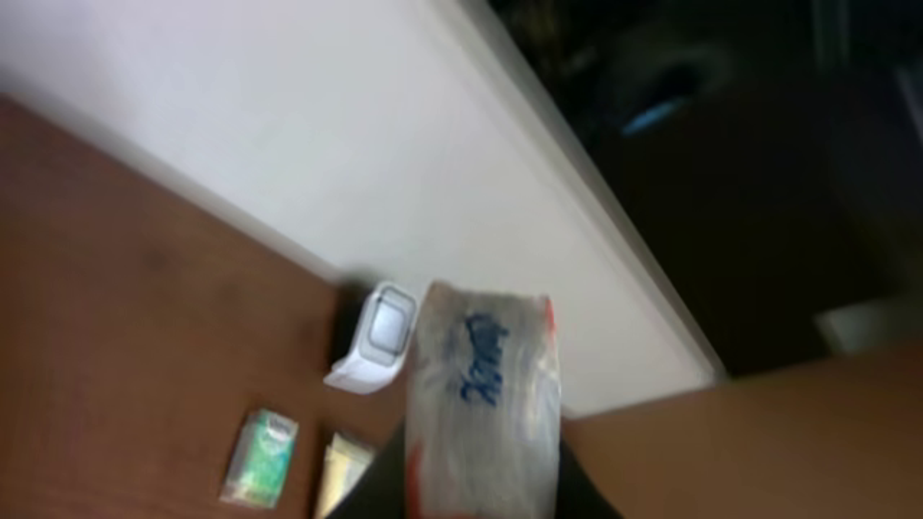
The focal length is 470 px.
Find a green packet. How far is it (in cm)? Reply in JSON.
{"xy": [257, 469], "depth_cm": 46.6}
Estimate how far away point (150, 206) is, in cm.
49.0
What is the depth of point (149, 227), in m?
0.484
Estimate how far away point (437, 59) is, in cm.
41.6
